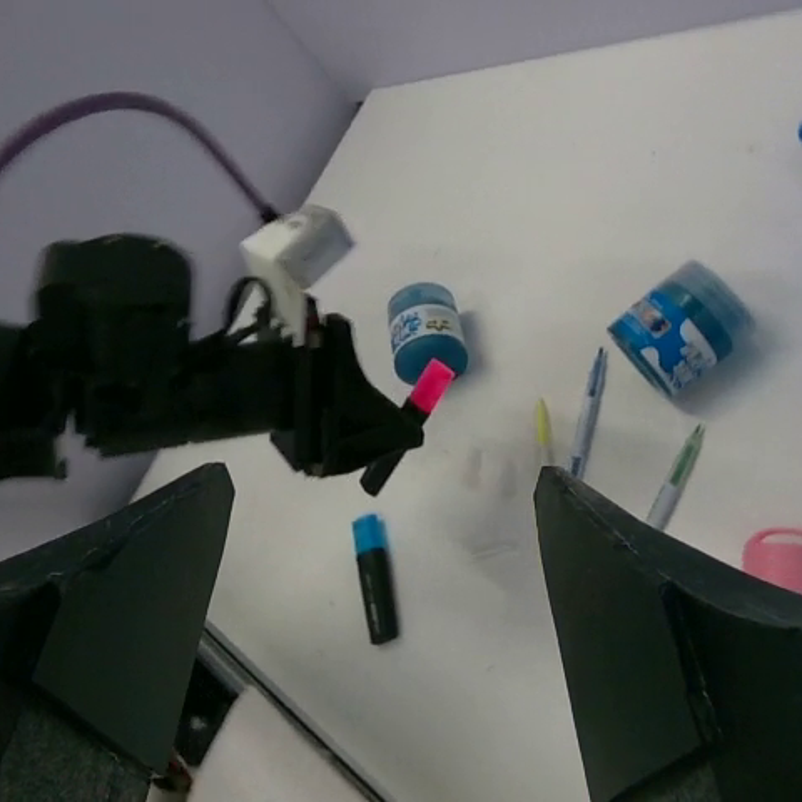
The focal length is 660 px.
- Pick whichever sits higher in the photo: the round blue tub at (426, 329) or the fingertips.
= the round blue tub at (426, 329)
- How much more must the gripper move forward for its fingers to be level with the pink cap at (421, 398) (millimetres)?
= 198
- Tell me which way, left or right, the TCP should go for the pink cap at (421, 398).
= right
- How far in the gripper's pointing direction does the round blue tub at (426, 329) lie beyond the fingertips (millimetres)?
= 312
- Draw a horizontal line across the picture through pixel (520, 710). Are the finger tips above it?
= yes
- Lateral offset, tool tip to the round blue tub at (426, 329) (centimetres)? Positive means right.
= 2.1
